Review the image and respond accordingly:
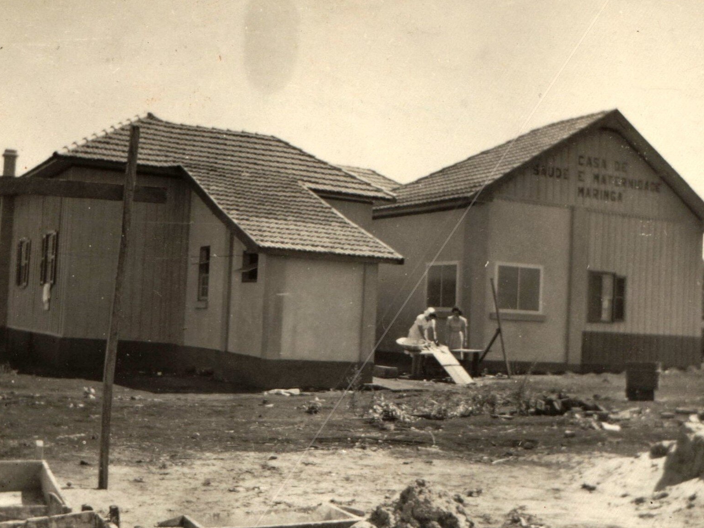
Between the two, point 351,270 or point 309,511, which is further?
point 351,270

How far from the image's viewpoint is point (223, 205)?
1569 centimetres

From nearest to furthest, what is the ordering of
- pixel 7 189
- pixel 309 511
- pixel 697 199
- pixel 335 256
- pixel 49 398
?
pixel 309 511 < pixel 7 189 < pixel 49 398 < pixel 335 256 < pixel 697 199

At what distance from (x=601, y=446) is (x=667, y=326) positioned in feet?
33.8

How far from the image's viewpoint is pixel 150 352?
700 inches

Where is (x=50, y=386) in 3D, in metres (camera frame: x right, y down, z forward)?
(-5.07, 2.06, 14.04)

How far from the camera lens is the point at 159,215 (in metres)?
18.1

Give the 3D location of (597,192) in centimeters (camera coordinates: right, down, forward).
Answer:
(555, -161, 1924)

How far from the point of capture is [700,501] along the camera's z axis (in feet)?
20.7

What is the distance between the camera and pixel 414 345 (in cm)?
1705

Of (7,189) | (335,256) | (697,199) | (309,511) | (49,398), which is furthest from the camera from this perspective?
(697,199)

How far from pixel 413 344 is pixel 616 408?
5.34 meters

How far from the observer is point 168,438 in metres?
9.68

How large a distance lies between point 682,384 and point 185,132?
1148 centimetres

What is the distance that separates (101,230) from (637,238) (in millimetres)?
11964

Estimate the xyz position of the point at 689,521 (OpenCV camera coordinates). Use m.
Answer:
(2.44, 1.86, 6.16)

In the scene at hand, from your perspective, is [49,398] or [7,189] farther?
[49,398]

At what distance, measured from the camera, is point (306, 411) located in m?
12.1

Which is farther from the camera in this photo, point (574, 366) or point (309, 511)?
point (574, 366)

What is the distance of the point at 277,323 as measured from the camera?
1493 cm

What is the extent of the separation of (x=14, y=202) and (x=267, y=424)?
14.4m

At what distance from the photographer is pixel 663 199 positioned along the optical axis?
18.8 metres

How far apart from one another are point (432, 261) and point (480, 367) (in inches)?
109
